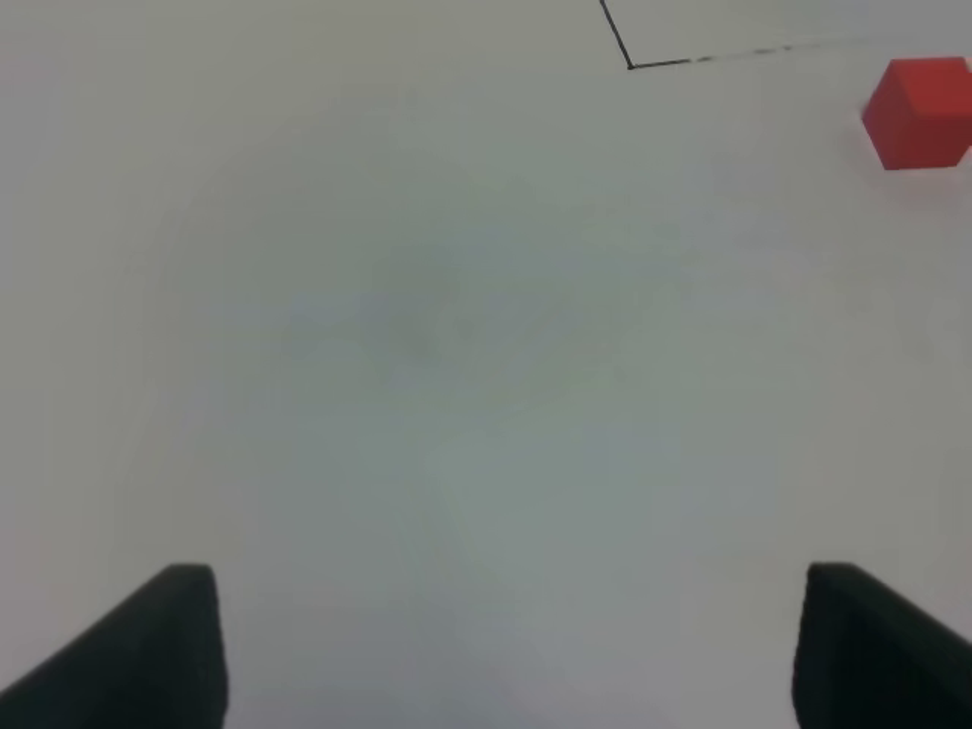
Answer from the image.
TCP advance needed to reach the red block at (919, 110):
14 in.
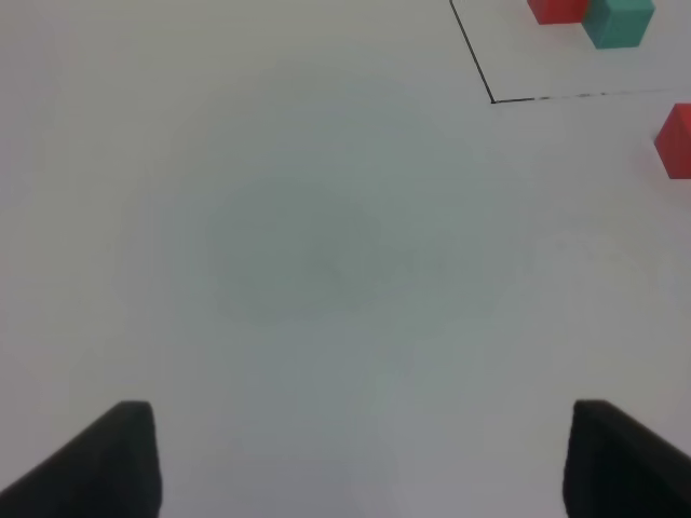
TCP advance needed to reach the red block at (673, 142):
14 in.
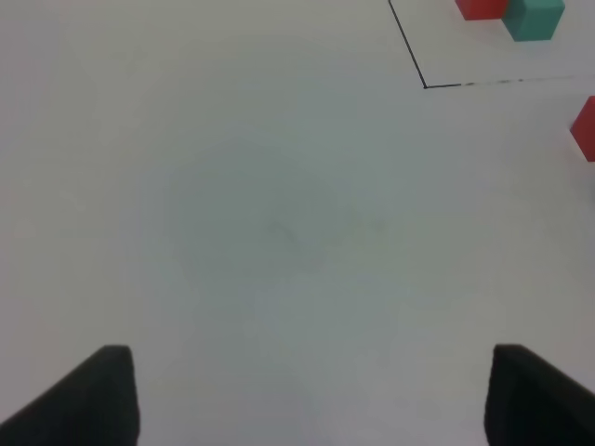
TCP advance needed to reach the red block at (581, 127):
14 in.
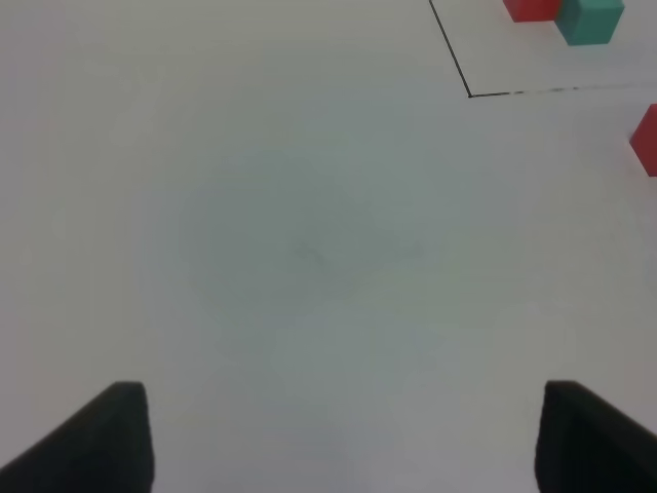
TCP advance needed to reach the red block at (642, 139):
14 in.
